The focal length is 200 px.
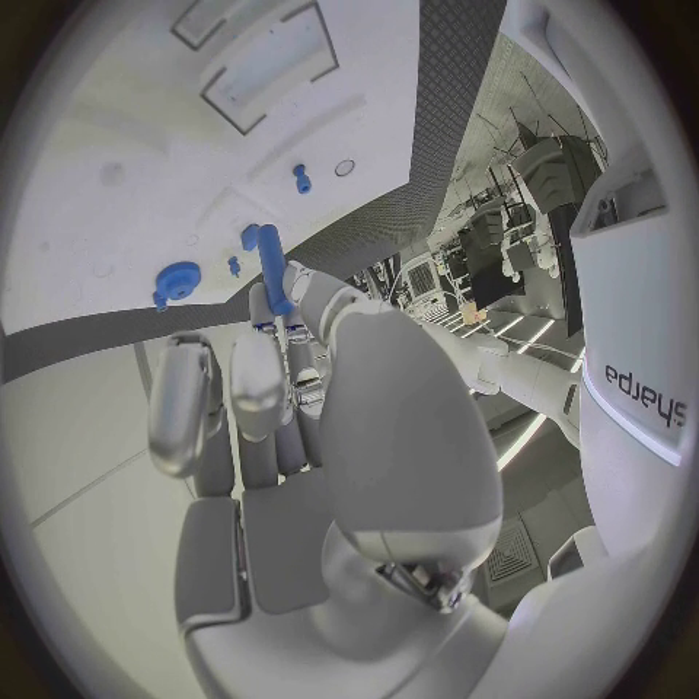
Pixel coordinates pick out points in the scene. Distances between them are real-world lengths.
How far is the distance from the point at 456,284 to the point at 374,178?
2.766 metres

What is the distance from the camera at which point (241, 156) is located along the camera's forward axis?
0.114m

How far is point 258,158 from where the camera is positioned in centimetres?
12.4

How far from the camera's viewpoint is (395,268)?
71.0 cm

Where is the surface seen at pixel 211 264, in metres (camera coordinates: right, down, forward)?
(-0.178, -0.092, 0.223)

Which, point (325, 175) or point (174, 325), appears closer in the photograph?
point (325, 175)

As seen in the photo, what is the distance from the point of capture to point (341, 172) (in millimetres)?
179

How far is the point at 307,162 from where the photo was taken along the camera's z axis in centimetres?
14.9

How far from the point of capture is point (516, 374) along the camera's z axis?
329 mm

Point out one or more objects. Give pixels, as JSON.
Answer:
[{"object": "slim blue peg", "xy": [271, 268]}]

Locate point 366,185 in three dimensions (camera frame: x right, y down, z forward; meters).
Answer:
(0.030, -0.169, 0.220)

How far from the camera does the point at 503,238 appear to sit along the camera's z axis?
4.456 ft

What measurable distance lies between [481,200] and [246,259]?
2.438 m

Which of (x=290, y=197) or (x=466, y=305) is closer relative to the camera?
(x=290, y=197)

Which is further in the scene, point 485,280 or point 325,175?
point 485,280

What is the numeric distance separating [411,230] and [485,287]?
2.347 metres

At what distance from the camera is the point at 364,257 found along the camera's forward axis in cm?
52.3

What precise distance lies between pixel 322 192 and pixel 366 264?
0.416m
